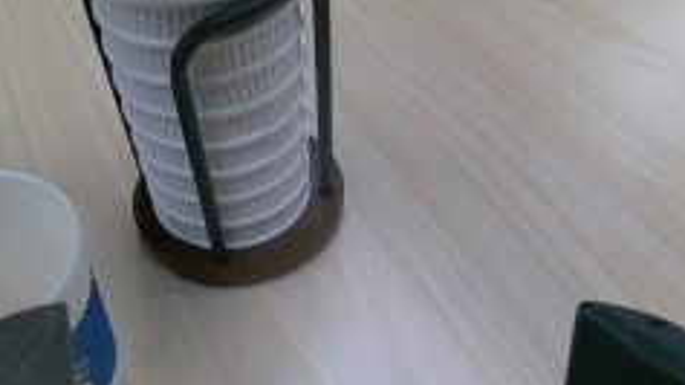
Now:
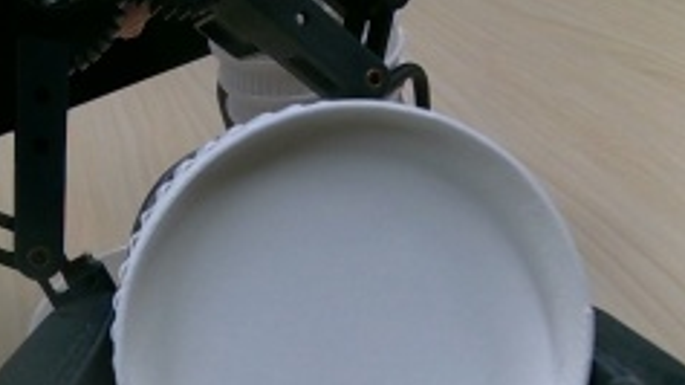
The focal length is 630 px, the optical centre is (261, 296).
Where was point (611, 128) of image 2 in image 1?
[509, 57]
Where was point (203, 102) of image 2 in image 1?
out of view
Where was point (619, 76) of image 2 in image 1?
[520, 1]
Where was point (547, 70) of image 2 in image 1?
out of view
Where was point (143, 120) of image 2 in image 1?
[2, 14]
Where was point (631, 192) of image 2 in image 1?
[526, 126]
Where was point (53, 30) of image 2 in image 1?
out of view
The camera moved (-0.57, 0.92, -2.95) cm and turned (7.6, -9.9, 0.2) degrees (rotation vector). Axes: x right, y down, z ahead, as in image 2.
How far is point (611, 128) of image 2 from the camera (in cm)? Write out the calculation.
In image 1: (509, 57)
Lens distortion: small
Corrected for the turn = (509, 57) rotated by (-7.6, 9.9, -0.2) degrees = (630, 131)
Disparity in x = 630 - 611 = 19 px
Pixels from centre = 630 - 261 = 369 px
Depth = (focal length * move right - pixels from centre * move ahead) / disparity = (630 * (-0.57) - 369 * (-2.95)) / 19 = (-359.1 - (-1088.55)) / 19 = 729.45 / 19 = 38.4 cm
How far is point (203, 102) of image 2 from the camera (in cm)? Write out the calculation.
In image 1: out of view, so can't triangulate
Depth: about 53.6 cm
